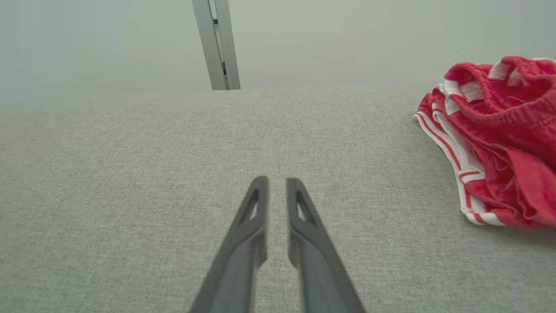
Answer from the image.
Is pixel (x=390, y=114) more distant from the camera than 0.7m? nope
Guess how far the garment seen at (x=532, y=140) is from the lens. 0.178m
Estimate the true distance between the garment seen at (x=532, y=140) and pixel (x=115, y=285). 0.284m
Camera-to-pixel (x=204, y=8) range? 0.634m
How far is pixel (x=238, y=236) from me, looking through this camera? 0.075m
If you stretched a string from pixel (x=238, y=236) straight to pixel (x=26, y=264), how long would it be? 0.216m
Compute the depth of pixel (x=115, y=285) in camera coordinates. 0.176m
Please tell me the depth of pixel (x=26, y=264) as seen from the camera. 0.190m
